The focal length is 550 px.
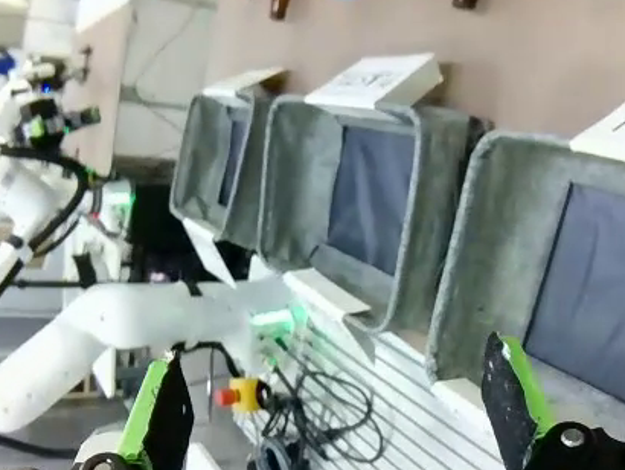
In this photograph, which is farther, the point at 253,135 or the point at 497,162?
the point at 253,135

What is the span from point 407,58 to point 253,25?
1.575ft

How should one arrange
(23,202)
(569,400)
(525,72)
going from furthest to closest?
(23,202) → (525,72) → (569,400)

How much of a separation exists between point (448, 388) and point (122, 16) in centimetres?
185.7

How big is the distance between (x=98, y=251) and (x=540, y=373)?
1.91 metres

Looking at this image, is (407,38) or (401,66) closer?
(401,66)

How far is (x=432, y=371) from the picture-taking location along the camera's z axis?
1.504 feet

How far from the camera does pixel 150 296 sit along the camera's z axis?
0.91 m

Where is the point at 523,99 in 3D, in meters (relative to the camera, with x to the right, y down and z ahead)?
(0.203, -0.130, 0.499)

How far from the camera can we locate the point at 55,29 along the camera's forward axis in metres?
4.84

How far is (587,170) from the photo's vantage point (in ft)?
1.40

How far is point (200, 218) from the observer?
934 millimetres

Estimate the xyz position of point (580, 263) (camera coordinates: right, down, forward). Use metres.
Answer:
(0.231, 0.025, 0.442)

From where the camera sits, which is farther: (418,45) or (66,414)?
(66,414)

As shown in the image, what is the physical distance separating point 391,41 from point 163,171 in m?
1.78

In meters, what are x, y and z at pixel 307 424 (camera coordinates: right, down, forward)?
(-0.010, 0.361, 1.019)

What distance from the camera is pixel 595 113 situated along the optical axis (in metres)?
0.43

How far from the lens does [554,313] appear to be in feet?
1.51

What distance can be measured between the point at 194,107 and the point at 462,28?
565 mm

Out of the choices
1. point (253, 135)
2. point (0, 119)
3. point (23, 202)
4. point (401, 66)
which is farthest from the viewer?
point (23, 202)

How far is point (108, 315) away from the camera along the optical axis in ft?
2.83

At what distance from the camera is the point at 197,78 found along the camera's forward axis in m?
2.62

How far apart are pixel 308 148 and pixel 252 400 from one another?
0.61 m
